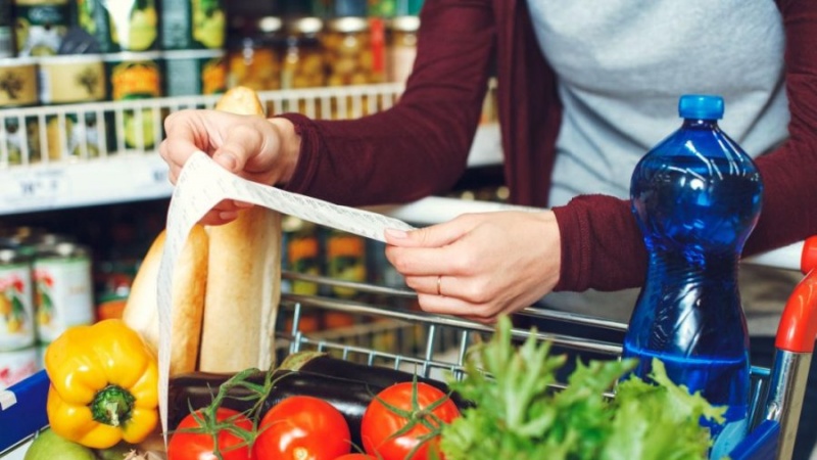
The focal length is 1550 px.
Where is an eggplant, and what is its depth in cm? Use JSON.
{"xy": [298, 382], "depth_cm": 124.7}
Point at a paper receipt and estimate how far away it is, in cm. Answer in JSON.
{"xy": [213, 191], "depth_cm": 114.0}
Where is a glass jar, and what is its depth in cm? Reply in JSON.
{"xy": [257, 56], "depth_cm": 198.5}
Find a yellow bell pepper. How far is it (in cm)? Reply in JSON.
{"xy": [101, 385], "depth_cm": 125.3}
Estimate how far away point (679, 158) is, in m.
1.163
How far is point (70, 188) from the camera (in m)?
1.663
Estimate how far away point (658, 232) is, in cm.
119.6
